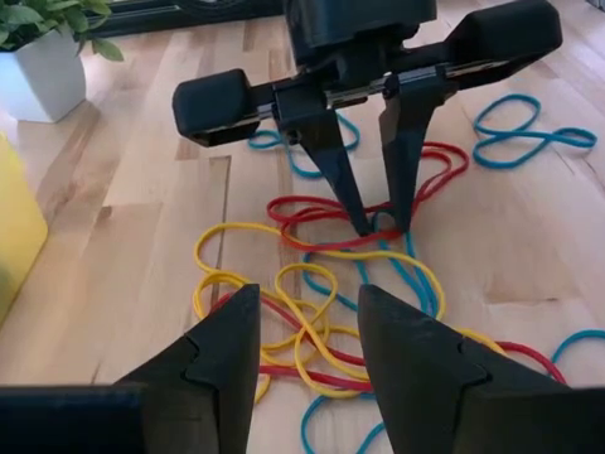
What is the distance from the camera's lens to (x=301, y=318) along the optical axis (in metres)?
0.192

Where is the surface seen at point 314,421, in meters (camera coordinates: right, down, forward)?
(0.005, 0.079, 0.164)

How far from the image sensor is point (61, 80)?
0.340 metres

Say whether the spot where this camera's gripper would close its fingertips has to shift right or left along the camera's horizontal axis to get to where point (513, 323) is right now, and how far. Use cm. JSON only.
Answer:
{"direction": "right", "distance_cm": 9.3}

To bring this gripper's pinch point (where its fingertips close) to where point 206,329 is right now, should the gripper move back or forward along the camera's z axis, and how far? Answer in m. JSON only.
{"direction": "back", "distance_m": 0.034}

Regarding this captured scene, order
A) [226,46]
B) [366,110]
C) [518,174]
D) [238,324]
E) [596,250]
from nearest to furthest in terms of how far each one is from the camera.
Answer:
[238,324]
[596,250]
[518,174]
[366,110]
[226,46]

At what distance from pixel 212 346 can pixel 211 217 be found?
18.9 cm

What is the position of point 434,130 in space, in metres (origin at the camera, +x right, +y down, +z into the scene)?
(0.094, -0.069, 0.301)

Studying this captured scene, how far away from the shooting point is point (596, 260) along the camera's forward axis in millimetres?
213

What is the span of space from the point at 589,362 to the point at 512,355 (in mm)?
30

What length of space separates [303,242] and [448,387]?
16.6 cm

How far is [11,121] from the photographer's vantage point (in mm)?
361

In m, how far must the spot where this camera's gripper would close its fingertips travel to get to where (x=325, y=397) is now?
0.080

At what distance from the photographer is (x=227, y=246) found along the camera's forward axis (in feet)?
0.770

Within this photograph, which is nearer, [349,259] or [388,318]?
[388,318]

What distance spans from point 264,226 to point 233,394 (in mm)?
175

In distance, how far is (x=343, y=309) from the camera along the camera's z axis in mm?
200

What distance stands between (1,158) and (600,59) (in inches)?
17.46

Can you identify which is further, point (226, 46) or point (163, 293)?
point (226, 46)

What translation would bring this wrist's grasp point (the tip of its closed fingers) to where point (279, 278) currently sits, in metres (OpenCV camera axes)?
(-0.015, 0.006, 0.102)

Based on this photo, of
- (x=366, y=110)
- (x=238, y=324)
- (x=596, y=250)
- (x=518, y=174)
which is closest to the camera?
(x=238, y=324)

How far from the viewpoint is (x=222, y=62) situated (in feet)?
1.350

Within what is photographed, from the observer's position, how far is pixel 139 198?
27.0 centimetres

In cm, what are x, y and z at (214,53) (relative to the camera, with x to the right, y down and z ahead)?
(-9.4, -18.4, 42.8)

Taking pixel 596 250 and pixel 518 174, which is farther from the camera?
pixel 518 174

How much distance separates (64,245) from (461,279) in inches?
9.06

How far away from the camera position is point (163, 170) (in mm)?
290
